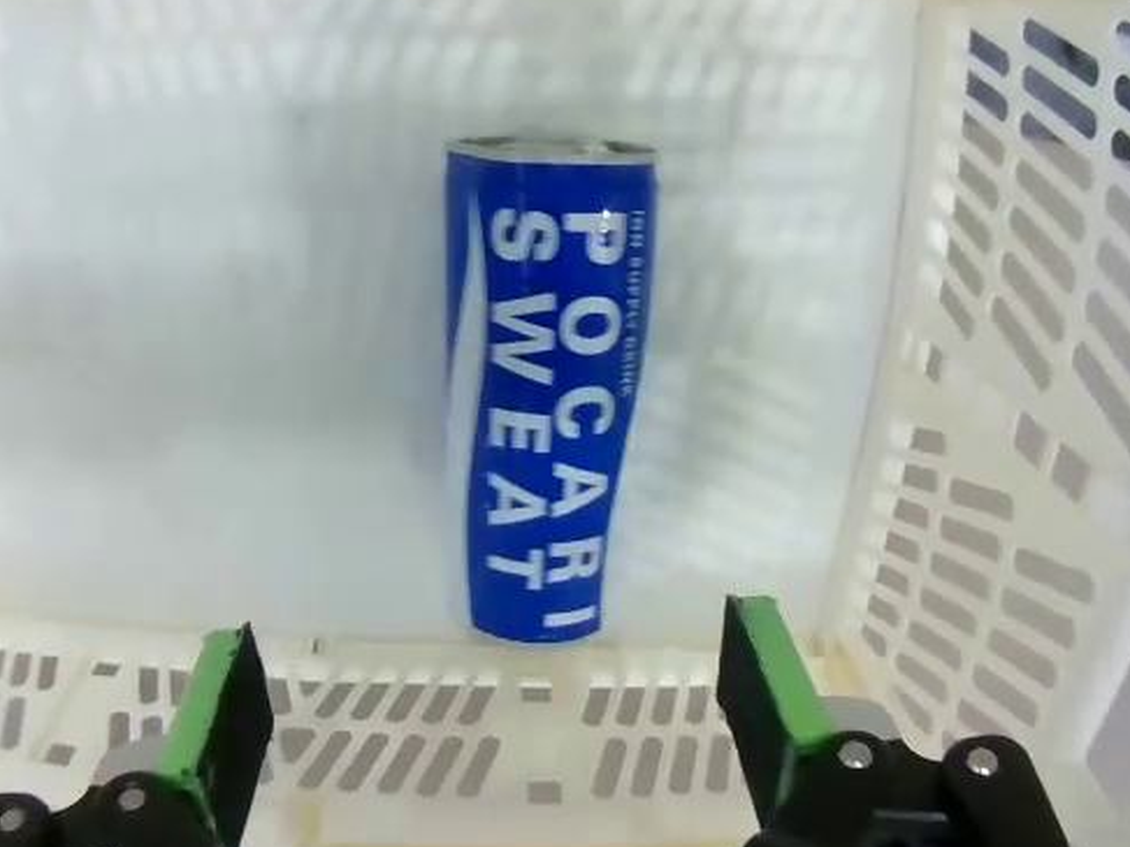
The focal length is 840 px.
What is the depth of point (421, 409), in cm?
25.1
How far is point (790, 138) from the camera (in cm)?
21.4
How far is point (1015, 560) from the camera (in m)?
0.168
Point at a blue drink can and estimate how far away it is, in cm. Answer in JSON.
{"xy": [546, 423], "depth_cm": 20.2}
